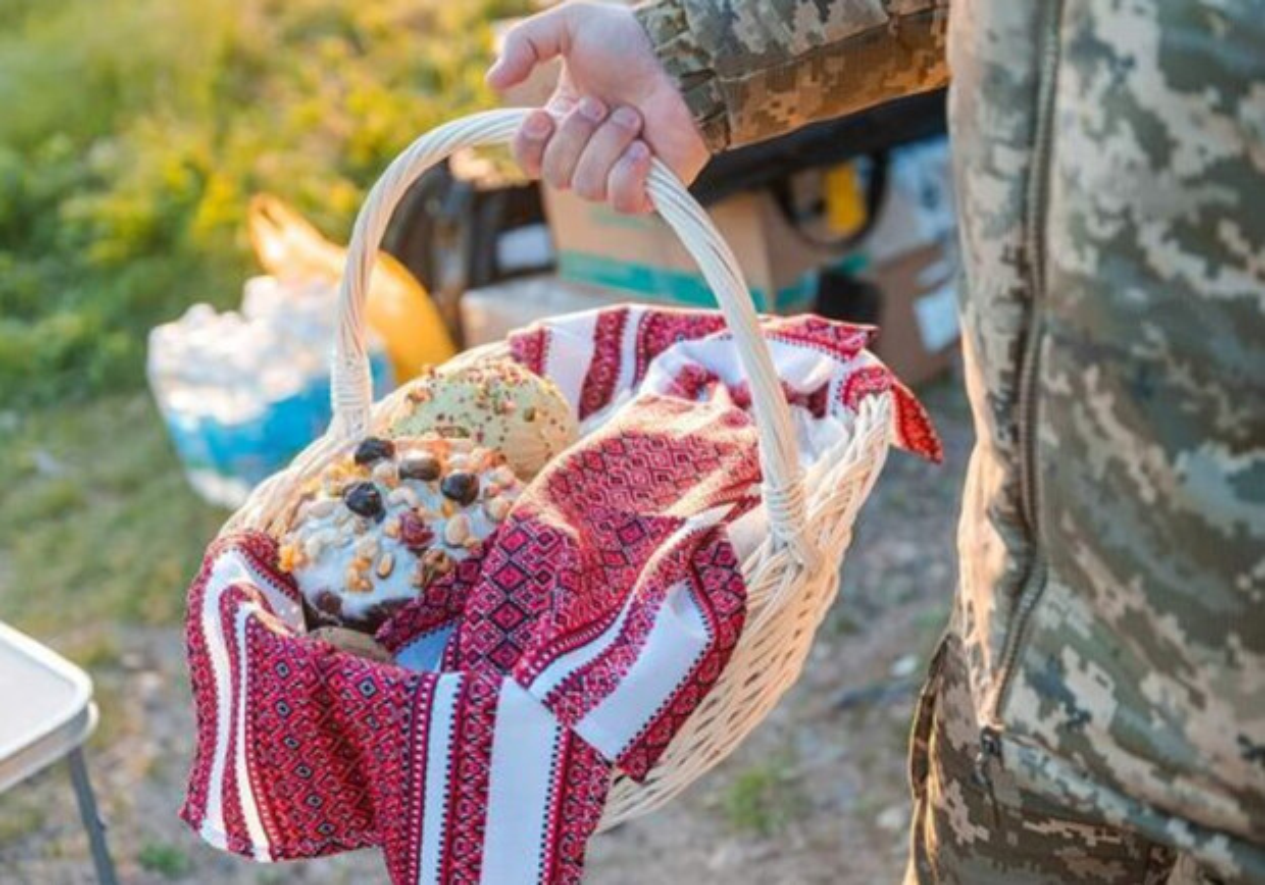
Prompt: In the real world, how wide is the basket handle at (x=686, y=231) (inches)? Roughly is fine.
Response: Roughly 12 in

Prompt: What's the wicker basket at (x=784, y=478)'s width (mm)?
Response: Roughly 388 mm

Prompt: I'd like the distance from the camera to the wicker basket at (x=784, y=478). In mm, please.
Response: Roughly 1695 mm

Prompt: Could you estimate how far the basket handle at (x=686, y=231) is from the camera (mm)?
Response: Roughly 1699 mm

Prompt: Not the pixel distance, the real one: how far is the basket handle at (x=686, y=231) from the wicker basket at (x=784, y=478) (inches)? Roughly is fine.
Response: Roughly 6 in

